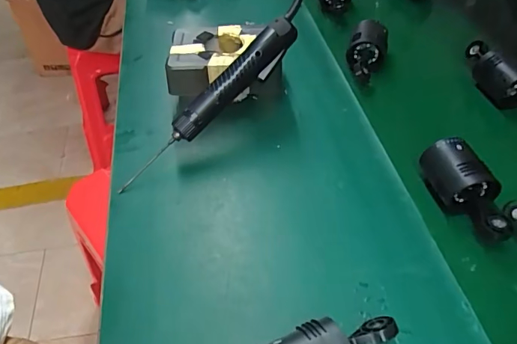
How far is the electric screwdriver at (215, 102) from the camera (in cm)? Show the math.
Edges: (291, 21), (120, 193)
True size across the line of sight ~ 30.1 cm
Size in the image = sqrt((291 - 120)**2 + (193 - 21)**2) = 243 px
Focal length ~ 440 px
Distance = focal length * true size / size in the image = 440 * 30.1 / 243 = 54.5 cm
